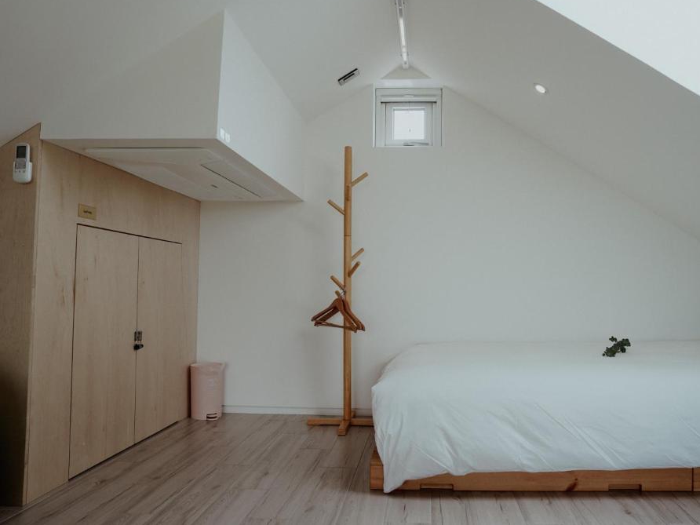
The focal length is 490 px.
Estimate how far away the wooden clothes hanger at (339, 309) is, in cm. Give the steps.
Opposite edges: (311, 321), (361, 321)
True span ≈ 36.5 cm
Span in the image = 361 - 311 = 50 px
Distance = focal length × true span / span in the image = 490 × 36.5 / 50 = 357.7 cm
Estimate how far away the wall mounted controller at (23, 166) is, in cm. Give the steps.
Opposite edges: (22, 143), (22, 183)
True span ≈ 19.7 cm
Span in the image = 183 - 143 = 40 px
Distance = focal length × true span / span in the image = 490 × 19.7 / 40 = 241.3 cm
